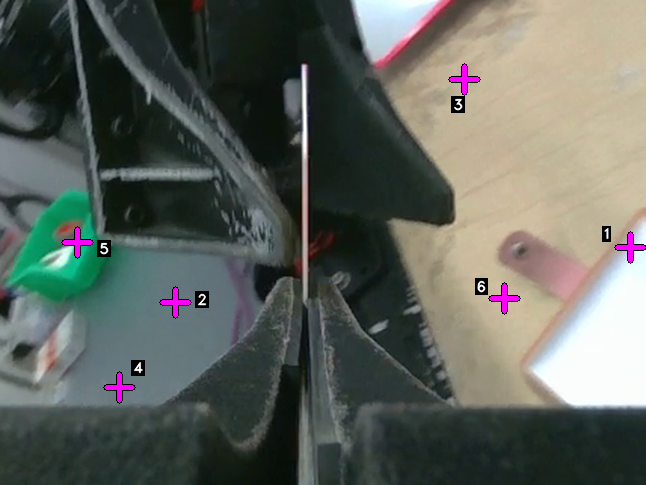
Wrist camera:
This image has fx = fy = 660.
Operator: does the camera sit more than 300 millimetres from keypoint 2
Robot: yes
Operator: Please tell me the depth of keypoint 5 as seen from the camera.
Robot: 850 millimetres
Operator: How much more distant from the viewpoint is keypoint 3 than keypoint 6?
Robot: 106 millimetres
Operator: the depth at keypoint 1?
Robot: 327 millimetres
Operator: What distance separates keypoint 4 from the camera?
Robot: 708 millimetres
